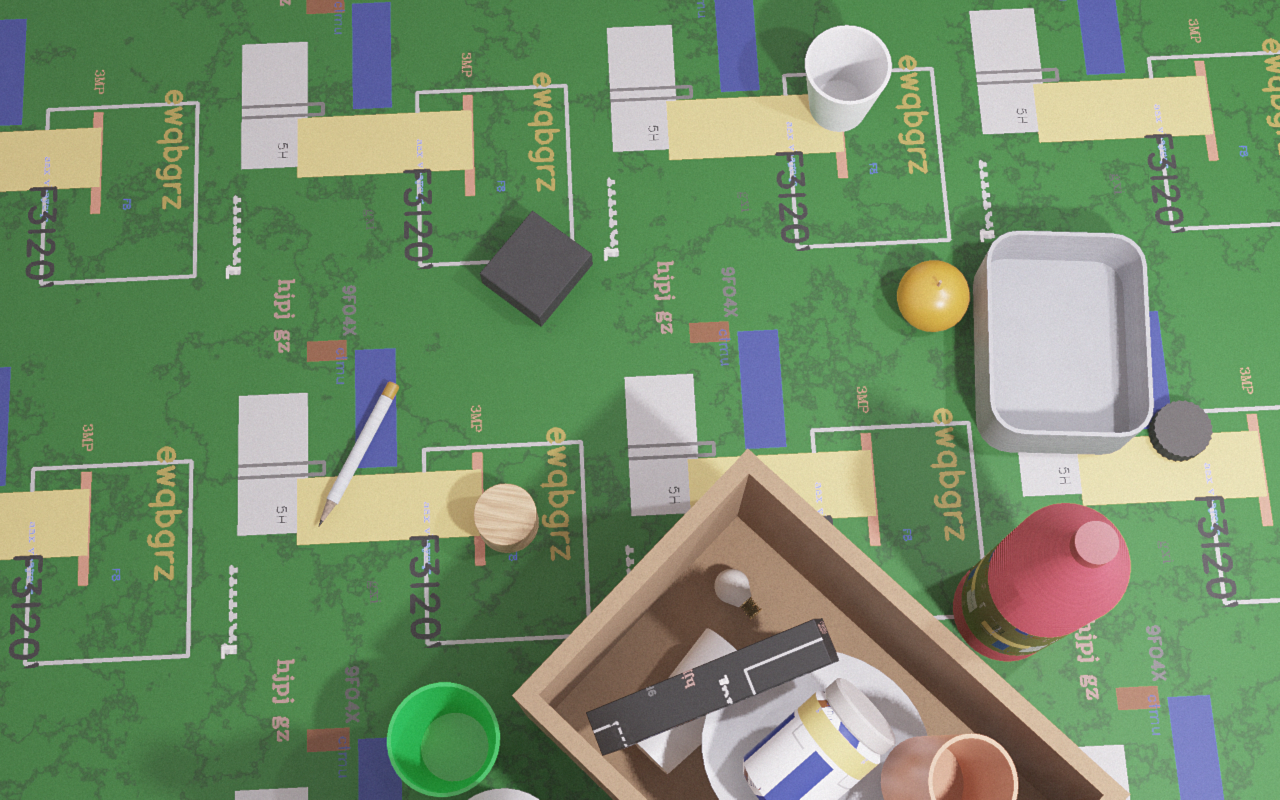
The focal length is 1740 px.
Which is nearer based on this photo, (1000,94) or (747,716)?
(747,716)

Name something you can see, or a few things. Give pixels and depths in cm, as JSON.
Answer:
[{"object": "bin", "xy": [1062, 343], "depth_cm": 154.2}, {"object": "cup", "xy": [443, 739], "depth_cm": 145.0}]

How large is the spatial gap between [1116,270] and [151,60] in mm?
905

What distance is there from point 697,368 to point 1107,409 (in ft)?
1.19

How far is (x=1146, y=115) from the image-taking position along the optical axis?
1.60 meters

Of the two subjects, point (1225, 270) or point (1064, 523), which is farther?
point (1225, 270)

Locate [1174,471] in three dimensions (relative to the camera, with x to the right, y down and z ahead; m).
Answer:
(0.465, 0.062, 1.514)

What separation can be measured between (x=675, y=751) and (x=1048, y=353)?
48.5 cm

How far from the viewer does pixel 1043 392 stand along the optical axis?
1.53 meters

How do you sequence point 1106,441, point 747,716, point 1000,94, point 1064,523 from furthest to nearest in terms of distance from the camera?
1. point 1000,94
2. point 1106,441
3. point 747,716
4. point 1064,523

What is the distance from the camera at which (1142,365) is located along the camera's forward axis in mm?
1487

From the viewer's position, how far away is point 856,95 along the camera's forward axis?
1603 mm

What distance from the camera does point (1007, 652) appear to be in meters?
1.42

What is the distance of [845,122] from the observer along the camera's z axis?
1.57 m

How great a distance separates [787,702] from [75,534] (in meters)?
0.63

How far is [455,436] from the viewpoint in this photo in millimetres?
1522

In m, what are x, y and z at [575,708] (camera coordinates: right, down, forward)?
(-0.054, 0.258, 1.457)

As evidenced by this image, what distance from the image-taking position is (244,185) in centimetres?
158.4
